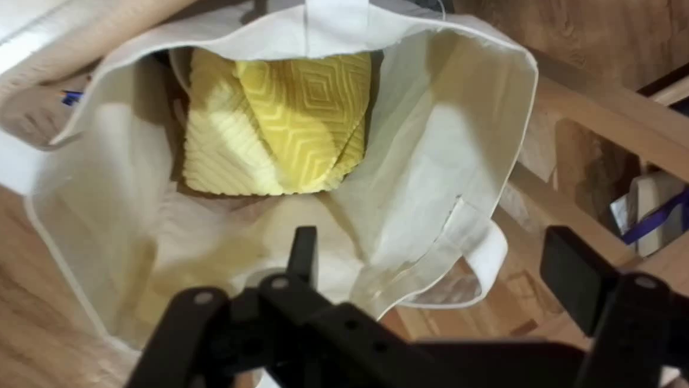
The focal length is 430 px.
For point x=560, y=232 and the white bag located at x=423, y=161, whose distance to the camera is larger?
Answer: white bag located at x=423, y=161
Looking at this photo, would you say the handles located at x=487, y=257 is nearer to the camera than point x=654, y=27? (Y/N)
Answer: Y
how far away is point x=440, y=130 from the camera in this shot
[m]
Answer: 0.323
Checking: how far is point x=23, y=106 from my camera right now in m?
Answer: 0.225
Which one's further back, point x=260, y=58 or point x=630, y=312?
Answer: point x=260, y=58
